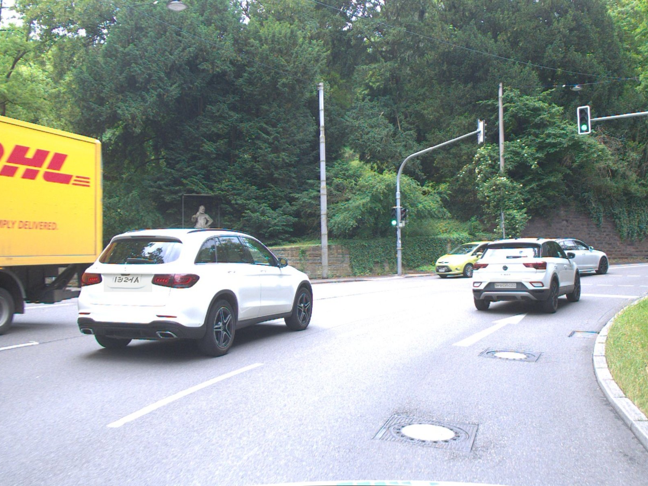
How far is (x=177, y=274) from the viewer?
26.2 feet

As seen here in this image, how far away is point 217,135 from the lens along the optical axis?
128 feet

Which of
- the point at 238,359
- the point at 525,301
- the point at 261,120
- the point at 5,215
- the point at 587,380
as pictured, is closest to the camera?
the point at 587,380

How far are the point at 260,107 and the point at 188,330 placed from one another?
28379 millimetres

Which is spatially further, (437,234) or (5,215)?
(437,234)

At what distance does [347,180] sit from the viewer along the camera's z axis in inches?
1368

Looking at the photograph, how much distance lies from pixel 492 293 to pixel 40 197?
28.7 ft

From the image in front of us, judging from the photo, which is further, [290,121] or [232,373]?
[290,121]

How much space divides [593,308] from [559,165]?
24430 millimetres

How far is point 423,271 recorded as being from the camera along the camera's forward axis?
33.0 meters

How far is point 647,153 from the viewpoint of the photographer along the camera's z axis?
129 ft

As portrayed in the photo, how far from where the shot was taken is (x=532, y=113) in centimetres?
3629

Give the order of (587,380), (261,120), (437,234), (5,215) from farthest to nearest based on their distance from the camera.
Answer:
(437,234) → (261,120) → (5,215) → (587,380)

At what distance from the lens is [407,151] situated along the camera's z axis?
125ft

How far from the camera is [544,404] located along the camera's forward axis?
20.6ft

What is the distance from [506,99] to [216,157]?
1652cm

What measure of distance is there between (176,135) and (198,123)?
1.60 m

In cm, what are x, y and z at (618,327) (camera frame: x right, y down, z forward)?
(470, 128, 1026)

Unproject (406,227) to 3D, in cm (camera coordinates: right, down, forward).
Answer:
(491, -87, 3850)

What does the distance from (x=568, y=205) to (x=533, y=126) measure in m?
5.16

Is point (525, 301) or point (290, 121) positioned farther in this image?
point (290, 121)

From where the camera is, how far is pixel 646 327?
30.1 ft

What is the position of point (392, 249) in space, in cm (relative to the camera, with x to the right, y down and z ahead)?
(350, 31, 3346)
